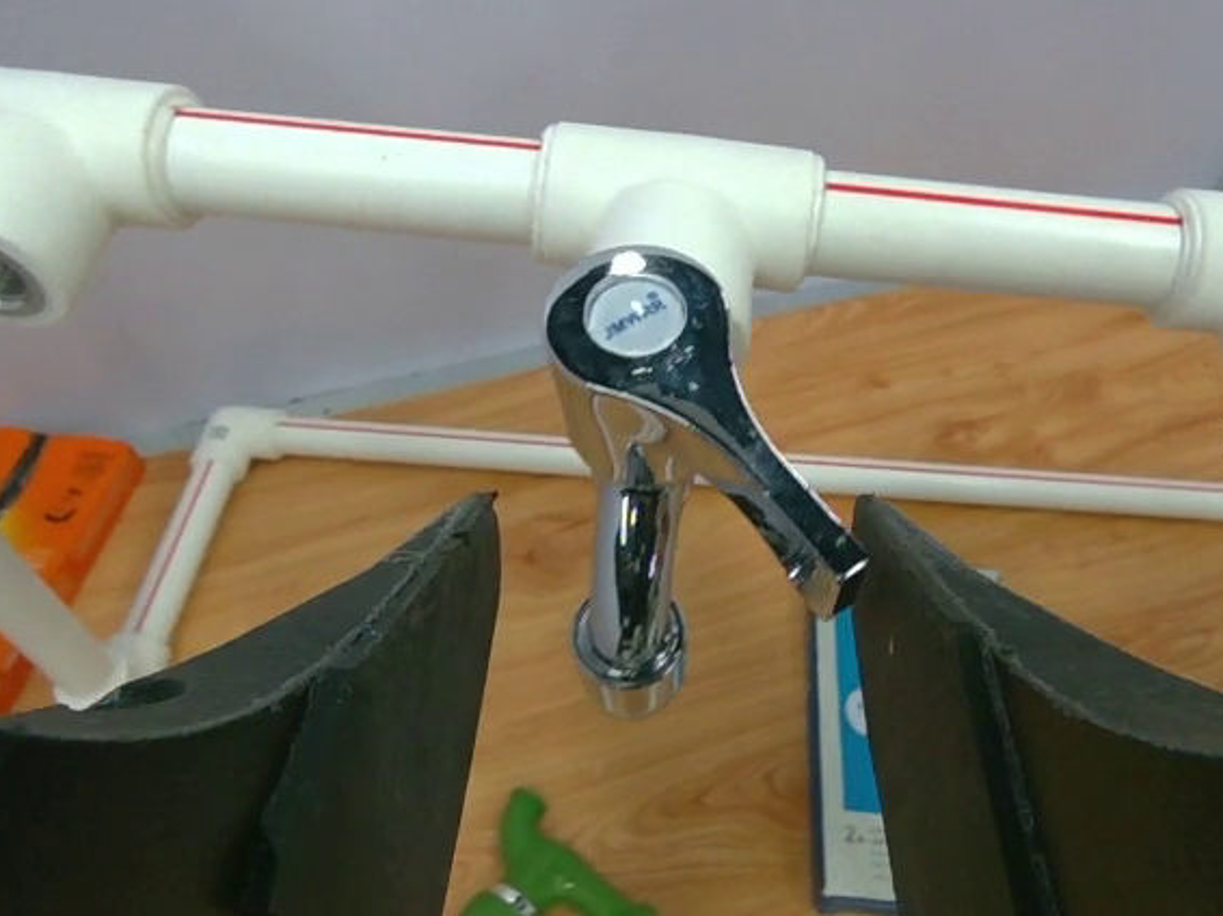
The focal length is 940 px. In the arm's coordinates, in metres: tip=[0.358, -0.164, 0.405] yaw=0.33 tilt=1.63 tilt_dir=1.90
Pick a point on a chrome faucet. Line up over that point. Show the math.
Chrome faucet: pixel (662, 424)
Where the gripper would land: (669, 574)
Error right in the picture ≈ -0.002 m
Error up in the picture ≈ 0.008 m
Picture right, in the arm's axes = (cos(yaw), sin(yaw)) = (cos(0.33), sin(0.33)) = (0.946, 0.324)
Picture up, in the arm's axes = (-sin(yaw), cos(yaw)) = (-0.324, 0.946)
Move = error right · picture right + error up · picture up = -0.002 · (0.946, 0.324) + 0.008 · (-0.324, 0.946) = (-0.004, 0.007) m
New position = tip + move = (0.358, -0.164) + (-0.004, 0.007) = (0.354, -0.157) m
Length of the move = √((-0.004)² + 0.007²) = 0.008 m
Already lined up (within 0.02 m)? 0.008 < 0.02, so yes
